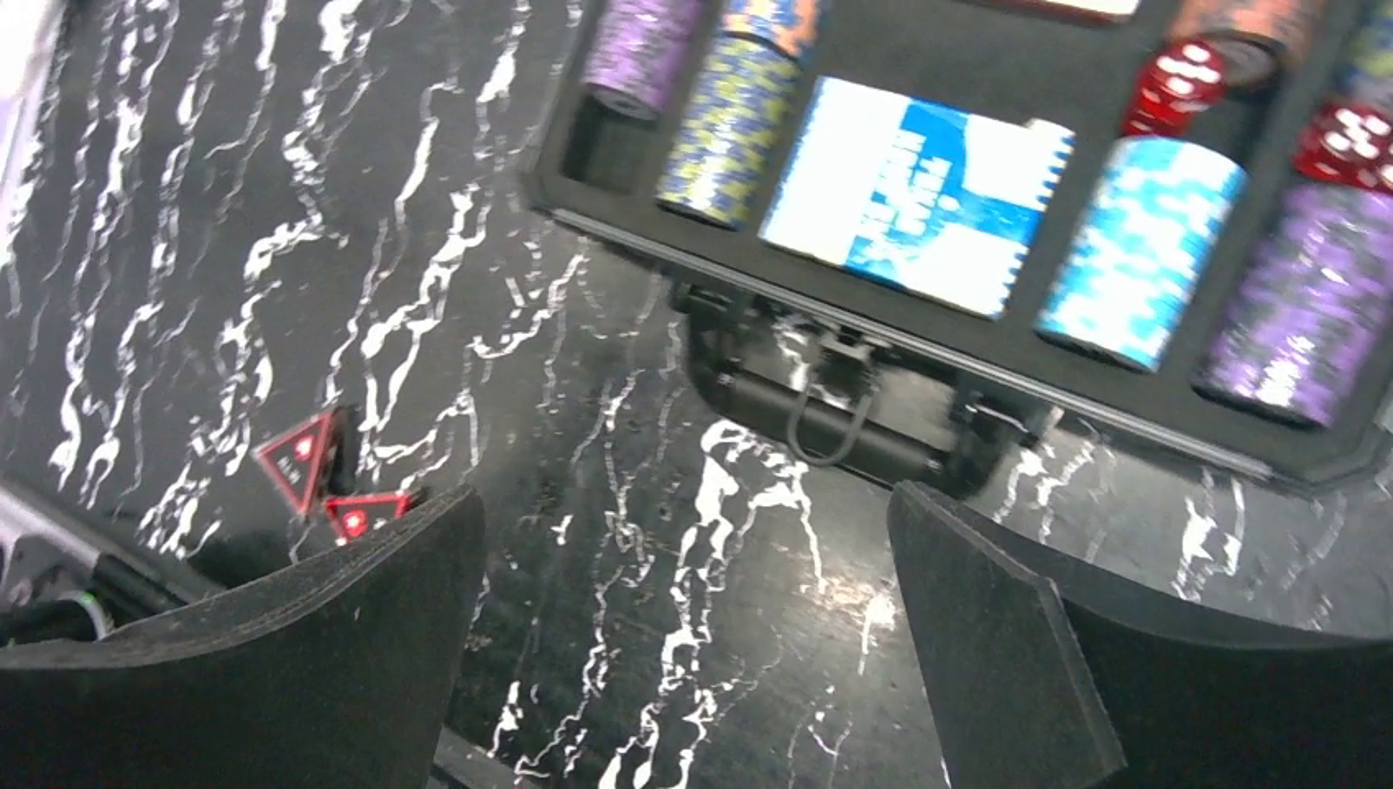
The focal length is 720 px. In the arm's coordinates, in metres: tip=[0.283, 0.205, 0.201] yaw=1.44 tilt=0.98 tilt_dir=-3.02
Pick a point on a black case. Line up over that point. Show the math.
Black case: at (1012, 64)
Spot straight below the gripper: (819, 470)
Error right in the image: about 0.078 m
Error up in the image: about 0.145 m
Image right, in the arm's axes = (cos(yaw), sin(yaw)) = (cos(1.44), sin(1.44)) = (0.130, 0.991)
Image up, in the arm's axes = (-sin(yaw), cos(yaw)) = (-0.991, 0.130)
Move = error right * image right + error up * image up = 0.078 * (0.130, 0.991) + 0.145 * (-0.991, 0.130) = (-0.134, 0.096) m
Target = tip + move = (0.283, 0.205) + (-0.134, 0.096) = (0.149, 0.301) m
Length of the move = sqrt((-0.134)^2 + 0.096^2) = 0.165 m
Lined up before moving (within 0.02 m)? 0.165 >= 0.02, so no
